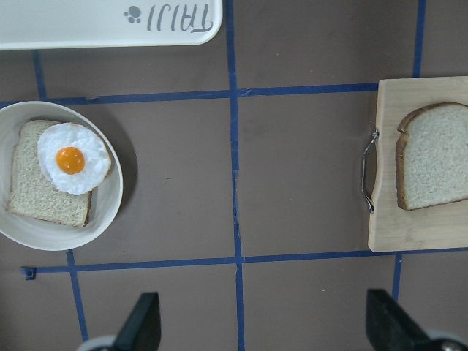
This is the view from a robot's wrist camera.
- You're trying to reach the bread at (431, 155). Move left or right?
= right
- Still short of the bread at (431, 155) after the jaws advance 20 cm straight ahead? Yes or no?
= yes
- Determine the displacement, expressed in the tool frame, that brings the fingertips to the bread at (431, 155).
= right: 24.0 cm / up: 5.3 cm / forward: 28.5 cm
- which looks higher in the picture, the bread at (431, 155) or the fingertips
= the bread at (431, 155)
